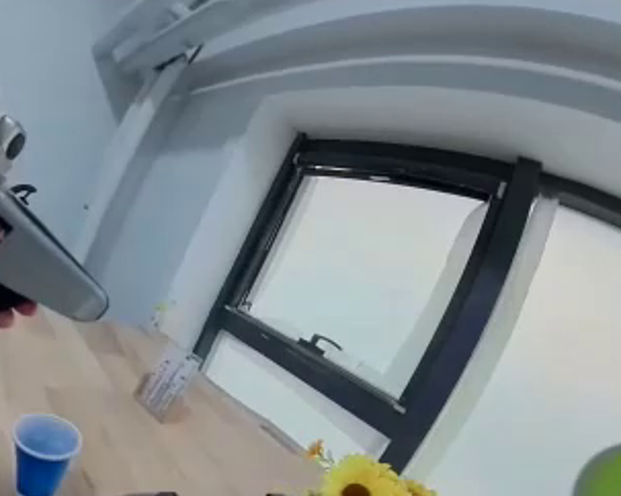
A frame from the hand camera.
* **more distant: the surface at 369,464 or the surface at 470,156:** surface at 470,156
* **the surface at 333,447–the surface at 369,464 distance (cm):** 68
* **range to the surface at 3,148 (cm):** 13
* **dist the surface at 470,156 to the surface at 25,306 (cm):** 124
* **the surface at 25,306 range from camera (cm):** 14
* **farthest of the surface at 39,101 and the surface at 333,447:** surface at 39,101
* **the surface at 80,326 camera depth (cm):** 70
